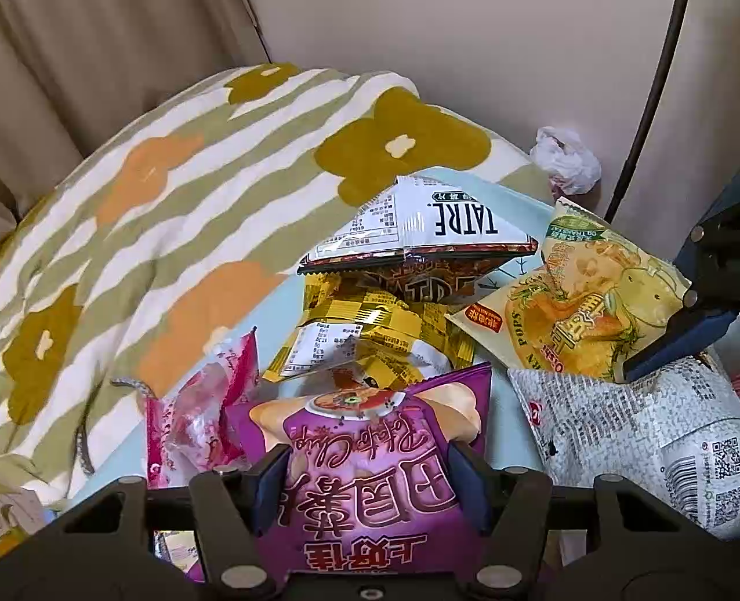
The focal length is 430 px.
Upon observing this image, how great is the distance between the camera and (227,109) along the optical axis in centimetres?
88.4

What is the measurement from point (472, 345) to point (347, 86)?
0.757 metres

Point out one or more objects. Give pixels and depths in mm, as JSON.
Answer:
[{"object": "purple snack bag", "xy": [373, 507], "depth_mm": 124}, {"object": "white printed snack bag", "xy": [639, 434], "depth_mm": 117}, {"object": "black-and-white TATRE bag", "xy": [424, 229], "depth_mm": 214}, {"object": "pink wrapper", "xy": [200, 416], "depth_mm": 206}, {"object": "floral striped blanket", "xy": [146, 214], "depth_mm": 702}]

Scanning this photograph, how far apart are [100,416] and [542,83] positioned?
93.8cm

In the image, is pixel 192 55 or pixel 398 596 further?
pixel 192 55

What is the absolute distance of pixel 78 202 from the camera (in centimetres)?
78.0

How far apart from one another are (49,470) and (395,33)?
3.533ft

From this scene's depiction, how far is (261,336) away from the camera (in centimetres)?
28.9

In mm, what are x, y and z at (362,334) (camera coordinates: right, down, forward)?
(-4, 17, 216)

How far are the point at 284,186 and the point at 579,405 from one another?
0.616m

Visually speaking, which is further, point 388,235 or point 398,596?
point 388,235

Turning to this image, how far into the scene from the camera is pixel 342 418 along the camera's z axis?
0.476 ft

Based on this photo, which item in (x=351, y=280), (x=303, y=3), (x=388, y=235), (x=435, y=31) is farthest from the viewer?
(x=303, y=3)

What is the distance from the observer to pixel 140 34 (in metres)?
0.938

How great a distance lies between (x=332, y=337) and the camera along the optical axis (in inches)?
8.63

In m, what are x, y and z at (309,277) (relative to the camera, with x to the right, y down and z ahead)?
(-0.037, -0.014, 0.265)

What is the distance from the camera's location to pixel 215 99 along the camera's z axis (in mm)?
924

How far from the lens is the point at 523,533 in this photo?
0.067 m
